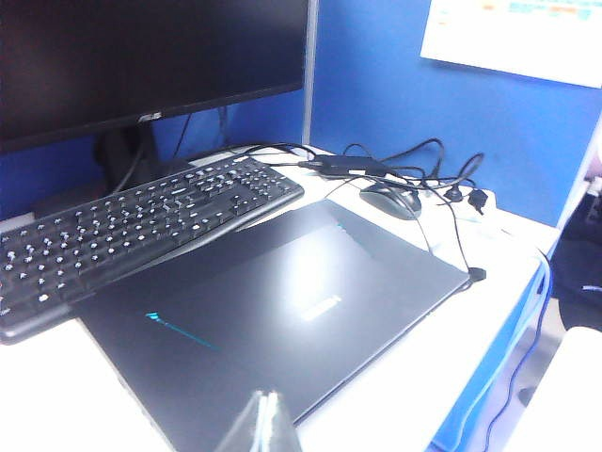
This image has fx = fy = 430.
Question: Judging by depth only, is the spot at pixel [137, 374] nearer to the viewer than the spot at pixel [72, 156]?
Answer: Yes.

Question: quick check: the spot at pixel [179, 379] or the spot at pixel [278, 228] closer to cam?
Answer: The spot at pixel [179, 379], it seems.

Question: how far away is the spot at pixel [20, 387] from the camera in this shot
Answer: Estimated at 35.2 centimetres.

Question: Range to the spot at pixel [267, 179]?
Answer: It's 68.4 centimetres away.

